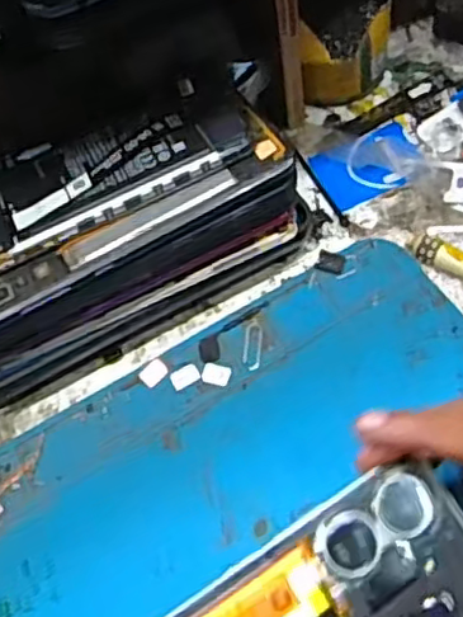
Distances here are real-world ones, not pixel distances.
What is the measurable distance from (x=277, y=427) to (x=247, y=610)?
88mm

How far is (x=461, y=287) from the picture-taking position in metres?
0.381

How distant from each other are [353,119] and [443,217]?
8.4cm

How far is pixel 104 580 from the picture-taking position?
34.0 cm

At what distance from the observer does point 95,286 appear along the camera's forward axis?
13.27 inches

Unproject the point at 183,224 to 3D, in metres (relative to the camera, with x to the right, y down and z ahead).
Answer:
(-0.020, -0.037, 0.338)

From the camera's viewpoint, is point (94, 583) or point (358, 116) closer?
point (94, 583)

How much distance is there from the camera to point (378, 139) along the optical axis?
0.430m

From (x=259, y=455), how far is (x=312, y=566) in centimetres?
7.1

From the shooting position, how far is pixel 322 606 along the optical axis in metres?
0.287

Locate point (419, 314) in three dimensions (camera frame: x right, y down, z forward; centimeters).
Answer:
(9.1, 0.2, 37.6)

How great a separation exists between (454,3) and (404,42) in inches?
1.68

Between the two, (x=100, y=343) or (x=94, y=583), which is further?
(x=100, y=343)

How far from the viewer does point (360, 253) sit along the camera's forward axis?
15.67 inches

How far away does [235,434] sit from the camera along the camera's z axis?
1.183 ft

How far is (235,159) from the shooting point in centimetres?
34.2

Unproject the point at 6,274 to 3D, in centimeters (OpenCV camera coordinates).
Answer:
(-9.1, -1.5, 33.2)

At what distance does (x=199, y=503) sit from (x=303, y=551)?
68mm

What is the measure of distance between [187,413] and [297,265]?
0.092 m

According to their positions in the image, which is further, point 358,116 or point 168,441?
point 358,116

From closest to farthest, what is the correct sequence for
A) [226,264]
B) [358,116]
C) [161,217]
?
1. [161,217]
2. [226,264]
3. [358,116]

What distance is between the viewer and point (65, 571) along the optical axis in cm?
34.3

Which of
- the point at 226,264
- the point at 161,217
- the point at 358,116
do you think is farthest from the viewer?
the point at 358,116
